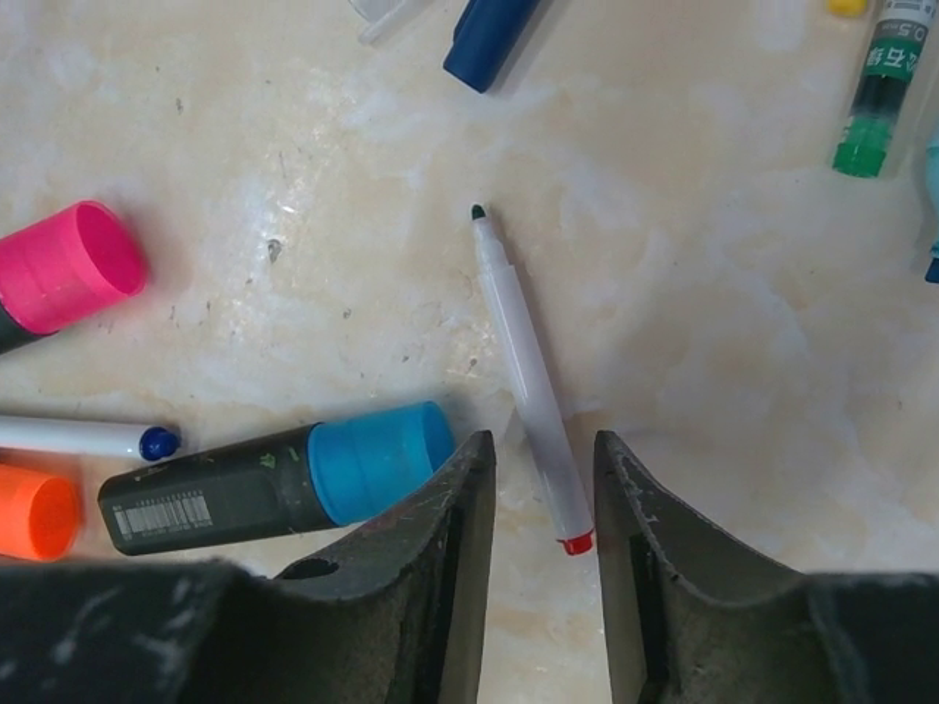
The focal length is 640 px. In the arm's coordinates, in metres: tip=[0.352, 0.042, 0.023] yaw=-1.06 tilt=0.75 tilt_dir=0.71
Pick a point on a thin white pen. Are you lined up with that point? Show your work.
Thin white pen: at (499, 279)
Spot straight below the gripper: (549, 437)
Offset right in the picture ~ -0.012 m
Offset up in the picture ~ 0.038 m
Picture right, in the arm's axes = (cos(yaw), sin(yaw)) = (cos(-1.06), sin(-1.06)) = (0.489, -0.872)
Picture up, in the arm's axes = (-sin(yaw), cos(yaw)) = (0.872, 0.489)
Move = offset right * picture right + offset up * picture up = -0.012 * (0.489, -0.872) + 0.038 * (0.872, 0.489) = (0.027, 0.029) m
New position = tip + move = (0.352, 0.042) + (0.027, 0.029) = (0.379, 0.071) m
Distance to move = sqrt(0.027**2 + 0.029**2) = 0.040 m
Lined up (within 0.02 m)? 0.040 >= 0.02, so no
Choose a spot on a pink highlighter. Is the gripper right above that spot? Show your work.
Pink highlighter: at (62, 270)
Spot straight below the gripper: (549, 437)
Offset right in the picture ~ -0.123 m
Offset up in the picture ~ 0.039 m
Picture right, in the arm's axes = (cos(yaw), sin(yaw)) = (cos(-1.06), sin(-1.06)) = (0.489, -0.872)
Picture up, in the arm's axes = (-sin(yaw), cos(yaw)) = (0.872, 0.489)
Move = offset right * picture right + offset up * picture up = -0.123 * (0.489, -0.872) + 0.039 * (0.872, 0.489) = (-0.026, 0.126) m
New position = tip + move = (0.352, 0.042) + (-0.026, 0.126) = (0.326, 0.168) m
Distance to move = sqrt((-0.026)**2 + 0.126**2) = 0.129 m
Lined up (within 0.02 m)? 0.129 >= 0.02, so no
